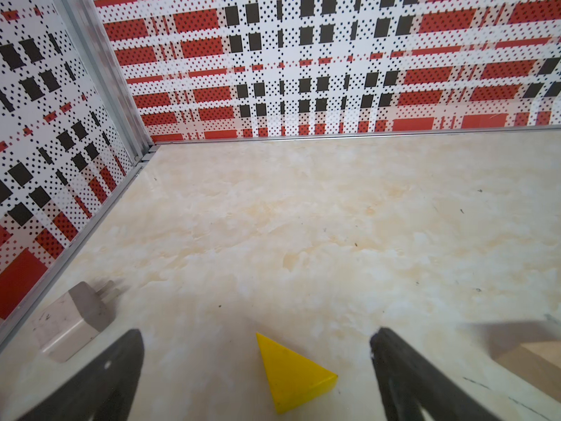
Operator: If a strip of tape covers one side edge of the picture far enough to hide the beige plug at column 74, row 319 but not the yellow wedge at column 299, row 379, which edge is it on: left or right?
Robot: Left
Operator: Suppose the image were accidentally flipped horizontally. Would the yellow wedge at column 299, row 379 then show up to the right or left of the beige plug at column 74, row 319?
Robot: Left
